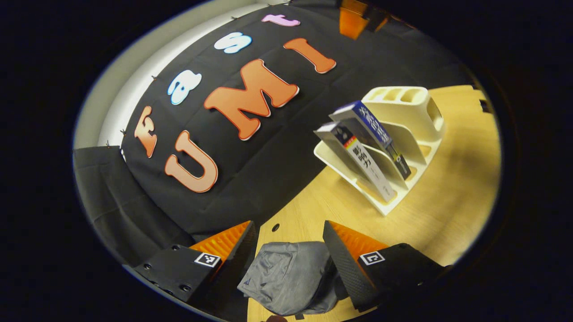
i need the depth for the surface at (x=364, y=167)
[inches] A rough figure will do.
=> about 10 inches
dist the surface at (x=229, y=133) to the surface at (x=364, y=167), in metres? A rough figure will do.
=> about 0.60 metres
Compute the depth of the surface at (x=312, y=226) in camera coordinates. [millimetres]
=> about 462 millimetres
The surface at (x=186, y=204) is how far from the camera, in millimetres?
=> about 725 millimetres
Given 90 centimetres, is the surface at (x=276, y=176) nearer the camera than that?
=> yes
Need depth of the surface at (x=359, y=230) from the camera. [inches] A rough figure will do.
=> about 11 inches
